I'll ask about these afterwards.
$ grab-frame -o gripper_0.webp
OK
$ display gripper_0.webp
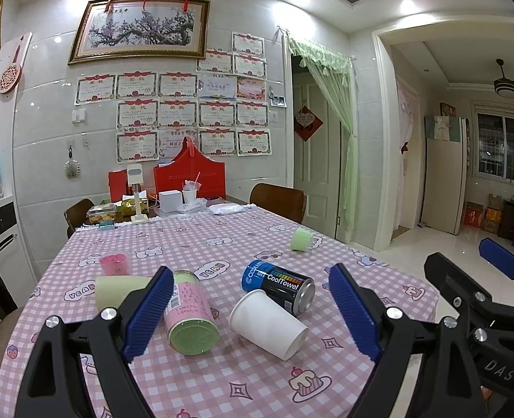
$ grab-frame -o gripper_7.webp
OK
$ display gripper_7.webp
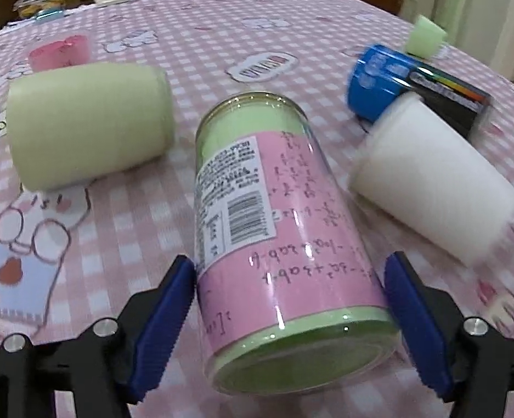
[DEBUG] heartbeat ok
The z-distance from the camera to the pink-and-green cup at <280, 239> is 4.0 inches.
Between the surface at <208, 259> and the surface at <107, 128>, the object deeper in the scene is the surface at <107, 128>.
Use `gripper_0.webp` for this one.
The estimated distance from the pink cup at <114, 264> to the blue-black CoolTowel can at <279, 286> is 11.8 inches.
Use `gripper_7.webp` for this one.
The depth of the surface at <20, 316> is 5.7 inches.
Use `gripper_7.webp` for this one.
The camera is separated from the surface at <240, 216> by 4.4 inches.
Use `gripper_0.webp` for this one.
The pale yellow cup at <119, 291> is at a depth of 10.3 inches.
